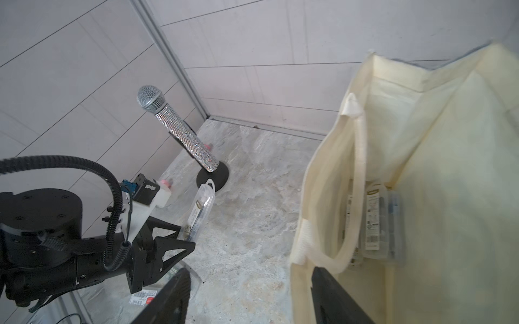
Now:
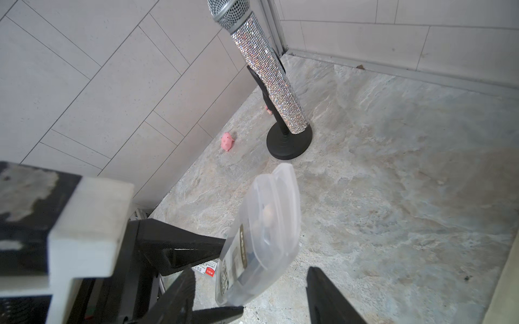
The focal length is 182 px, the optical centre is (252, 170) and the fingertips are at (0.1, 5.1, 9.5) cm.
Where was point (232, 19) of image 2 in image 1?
[154, 108]
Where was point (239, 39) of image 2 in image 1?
[160, 117]
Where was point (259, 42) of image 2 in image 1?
[174, 119]
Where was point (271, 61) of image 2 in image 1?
[183, 128]
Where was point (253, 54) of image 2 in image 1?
[170, 125]
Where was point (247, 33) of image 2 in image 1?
[165, 114]
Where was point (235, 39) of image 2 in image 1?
[158, 118]
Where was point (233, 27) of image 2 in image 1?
[155, 111]
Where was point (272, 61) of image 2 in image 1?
[184, 128]
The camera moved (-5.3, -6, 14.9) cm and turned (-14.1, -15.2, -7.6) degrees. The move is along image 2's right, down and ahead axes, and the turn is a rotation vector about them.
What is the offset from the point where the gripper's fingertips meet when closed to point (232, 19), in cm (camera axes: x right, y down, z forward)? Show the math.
In image 1: (154, 108)
Lens distortion: small
With the camera's turn undone = (154, 108) rotated by (14.1, 15.2, 7.6) degrees = (213, 51)
Parallax in y = 51 − 19 = 32 px
Pixels from centre = 51 − 170 = -119 px
Depth = (focal length × move down − pixels from centre × move ahead) / parallax = (182 × (-6) − (-119) × 14.9) / 32 = (-1092 − (-1773.1)) / 32 = 681.1 / 32 = 21.3 cm
Right of the camera ≈ -2.2 cm
Down from the camera ≈ -16.6 cm
From the fingertips = (right, down, depth) − fingertips = (-2.2, -16.6, 21.3) − (0.1, 5.1, 9.5) = (-2.3, -21.7, 11.8) cm
Between the fingers? no
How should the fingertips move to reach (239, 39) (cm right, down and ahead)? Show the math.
In image 1: (160, 117)
Lens distortion: small, but non-square pixels can throw off triangulation
Estimated depth ≈ 24.0 cm
Right of the camera ≈ -1.6 cm
Down from the camera ≈ -16.2 cm
From the fingertips = (right, down, depth) − fingertips = (-1.6, -16.2, 24.0) − (0.1, 5.1, 9.5) = (-1.7, -21.3, 14.5) cm
Between the fingers? no
